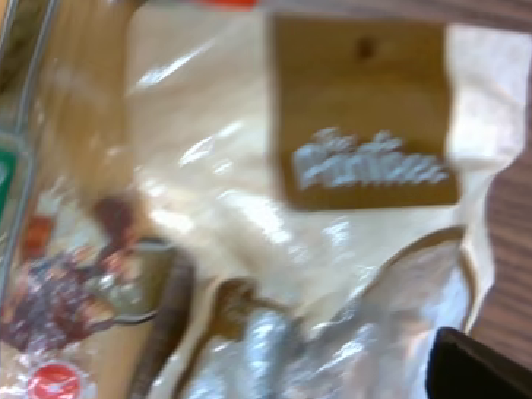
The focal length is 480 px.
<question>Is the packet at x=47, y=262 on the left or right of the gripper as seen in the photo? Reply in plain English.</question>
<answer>That's left.</answer>
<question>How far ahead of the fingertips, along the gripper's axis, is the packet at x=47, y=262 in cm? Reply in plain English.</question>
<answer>Approximately 4.9 cm.</answer>
